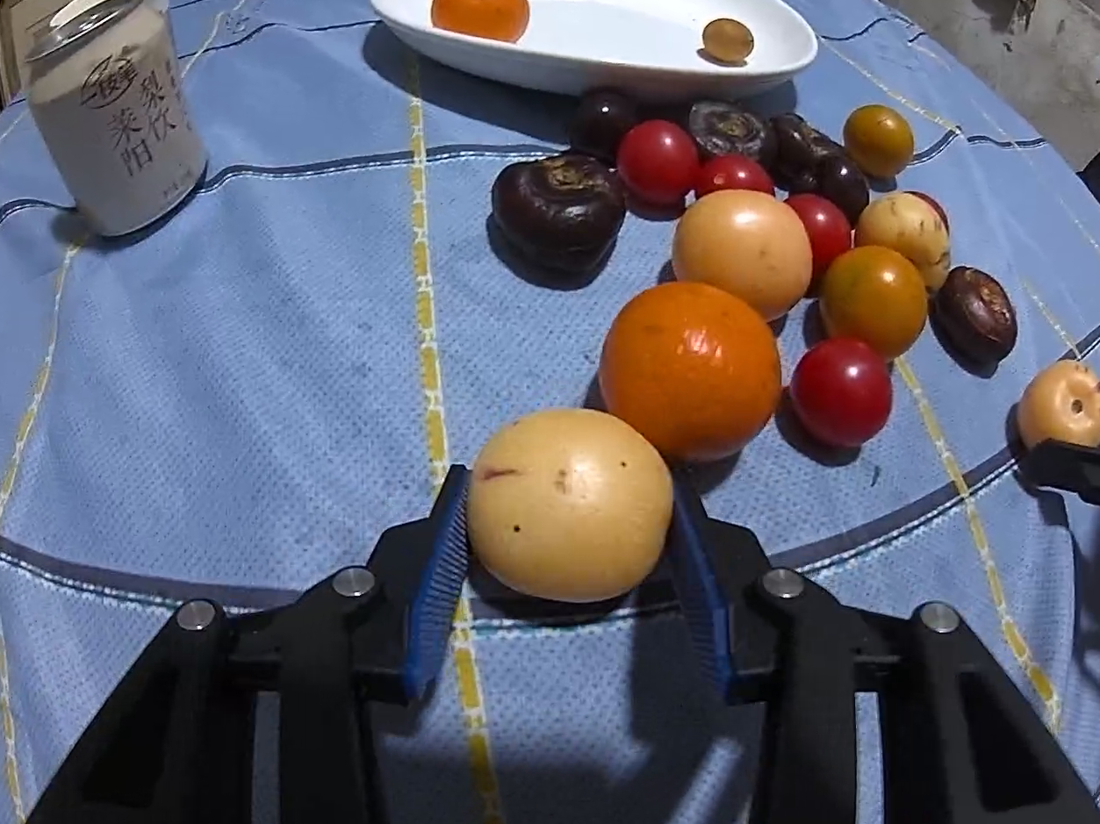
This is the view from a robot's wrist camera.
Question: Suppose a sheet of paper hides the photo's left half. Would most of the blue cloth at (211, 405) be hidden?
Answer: yes

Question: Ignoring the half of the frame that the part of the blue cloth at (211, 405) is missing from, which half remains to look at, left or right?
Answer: left

